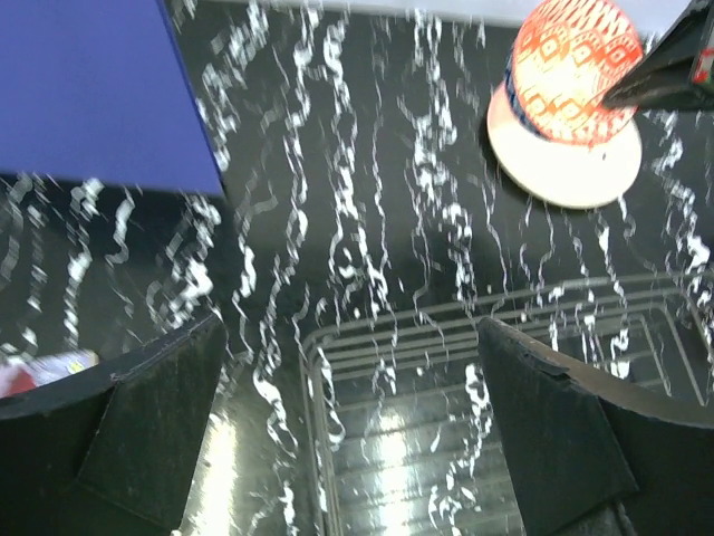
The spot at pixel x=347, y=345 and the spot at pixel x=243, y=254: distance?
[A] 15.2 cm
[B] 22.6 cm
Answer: A
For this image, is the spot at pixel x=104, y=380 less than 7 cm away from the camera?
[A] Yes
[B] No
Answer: B
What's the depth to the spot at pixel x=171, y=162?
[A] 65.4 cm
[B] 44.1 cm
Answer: B
